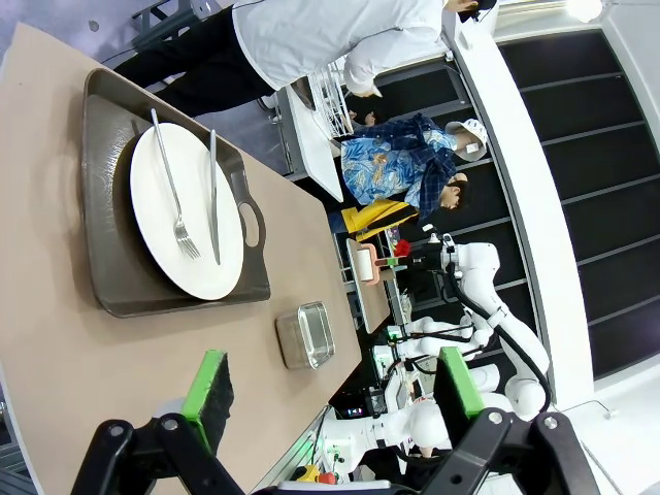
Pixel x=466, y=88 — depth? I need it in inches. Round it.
About 168 in.
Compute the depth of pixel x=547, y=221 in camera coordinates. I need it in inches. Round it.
Estimated at 151 in.
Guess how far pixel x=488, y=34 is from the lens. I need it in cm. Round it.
Estimated at 396 cm.
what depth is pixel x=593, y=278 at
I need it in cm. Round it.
Looks like 366 cm.
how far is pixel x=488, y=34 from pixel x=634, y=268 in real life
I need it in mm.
About 3460 mm, straight-line.
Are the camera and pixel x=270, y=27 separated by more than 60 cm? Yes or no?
Yes.
